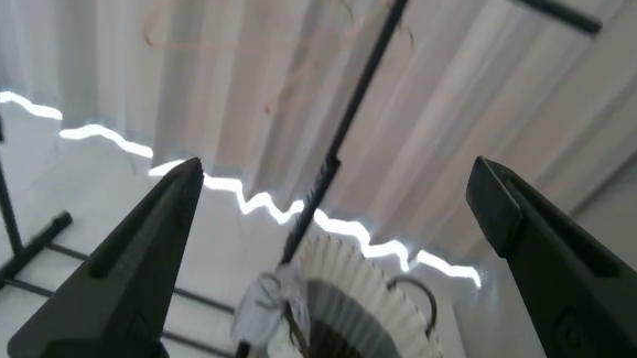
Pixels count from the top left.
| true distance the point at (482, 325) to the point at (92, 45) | 1.82 metres |
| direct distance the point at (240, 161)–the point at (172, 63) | 0.46 metres |
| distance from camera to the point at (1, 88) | 1.44 metres |
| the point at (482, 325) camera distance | 1.39 metres |
